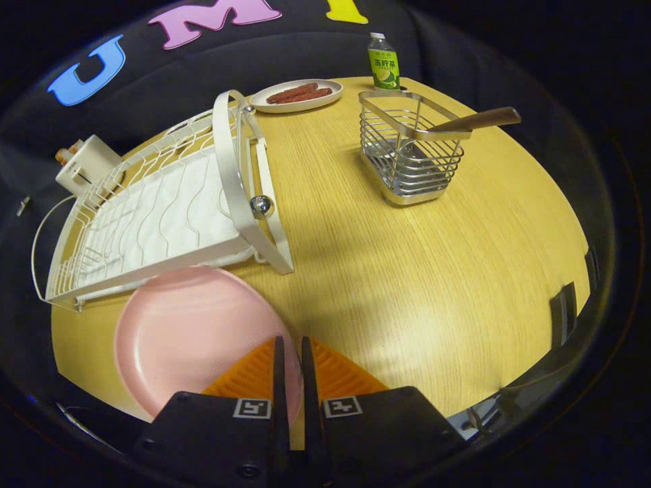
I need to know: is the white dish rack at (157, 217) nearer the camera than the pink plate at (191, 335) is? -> No.
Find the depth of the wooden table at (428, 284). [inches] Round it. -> 7 inches.
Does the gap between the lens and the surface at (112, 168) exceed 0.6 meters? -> No.
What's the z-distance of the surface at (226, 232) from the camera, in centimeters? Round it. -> 22 centimeters.
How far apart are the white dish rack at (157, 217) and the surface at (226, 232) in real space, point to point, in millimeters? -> 129 millimeters.
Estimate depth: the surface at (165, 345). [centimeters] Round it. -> 15 centimeters.
